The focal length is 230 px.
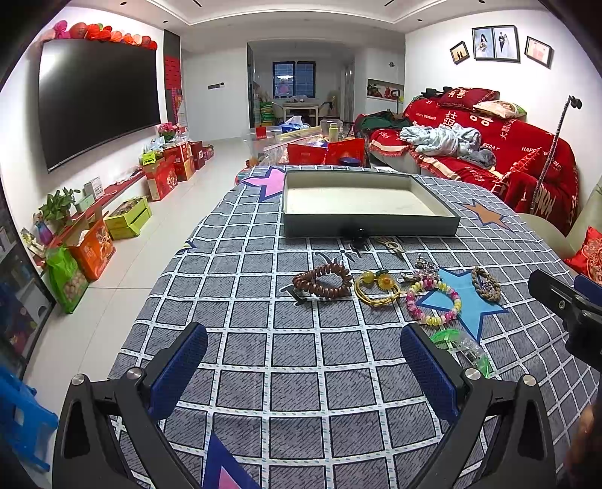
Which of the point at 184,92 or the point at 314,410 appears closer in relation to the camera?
the point at 314,410

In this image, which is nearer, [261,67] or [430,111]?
[430,111]

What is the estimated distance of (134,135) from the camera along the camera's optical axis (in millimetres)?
1834

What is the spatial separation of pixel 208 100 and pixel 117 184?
3331 millimetres

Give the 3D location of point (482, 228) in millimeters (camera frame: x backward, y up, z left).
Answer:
(-366, 58, -362)

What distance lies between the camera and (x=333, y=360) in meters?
0.180

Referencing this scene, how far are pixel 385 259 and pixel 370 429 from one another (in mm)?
208

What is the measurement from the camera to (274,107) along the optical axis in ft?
16.960

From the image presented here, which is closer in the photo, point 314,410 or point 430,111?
point 314,410

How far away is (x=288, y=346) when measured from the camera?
0.192 m

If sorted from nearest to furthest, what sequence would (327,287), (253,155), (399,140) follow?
(327,287) < (253,155) < (399,140)

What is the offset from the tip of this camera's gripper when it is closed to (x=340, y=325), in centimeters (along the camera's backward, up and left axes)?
(-7.9, -2.9, -3.5)

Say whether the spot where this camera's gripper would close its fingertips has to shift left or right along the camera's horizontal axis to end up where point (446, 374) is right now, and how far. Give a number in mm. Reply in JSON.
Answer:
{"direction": "right", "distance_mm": 50}

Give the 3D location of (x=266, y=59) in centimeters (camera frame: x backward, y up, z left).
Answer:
(-436.4, 517.0, 97.0)

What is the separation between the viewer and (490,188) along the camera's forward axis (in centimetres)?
88.7

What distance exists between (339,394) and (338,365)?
0.086 ft

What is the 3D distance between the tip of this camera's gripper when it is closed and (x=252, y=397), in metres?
0.086

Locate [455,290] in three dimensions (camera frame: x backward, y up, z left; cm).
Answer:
(-23.9, -4.1, -18.6)

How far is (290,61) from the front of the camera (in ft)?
14.667

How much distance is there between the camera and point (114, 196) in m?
1.343

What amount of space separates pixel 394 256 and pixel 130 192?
2.191m

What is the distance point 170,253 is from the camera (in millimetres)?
1240

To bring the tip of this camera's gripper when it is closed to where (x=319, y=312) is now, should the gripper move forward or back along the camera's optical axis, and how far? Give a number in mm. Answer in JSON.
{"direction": "forward", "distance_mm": 93}

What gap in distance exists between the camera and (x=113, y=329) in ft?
2.565

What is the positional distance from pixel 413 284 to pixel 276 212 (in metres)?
0.250

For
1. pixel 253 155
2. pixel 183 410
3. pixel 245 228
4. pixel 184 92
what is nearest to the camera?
pixel 183 410

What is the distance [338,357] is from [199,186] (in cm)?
237.6
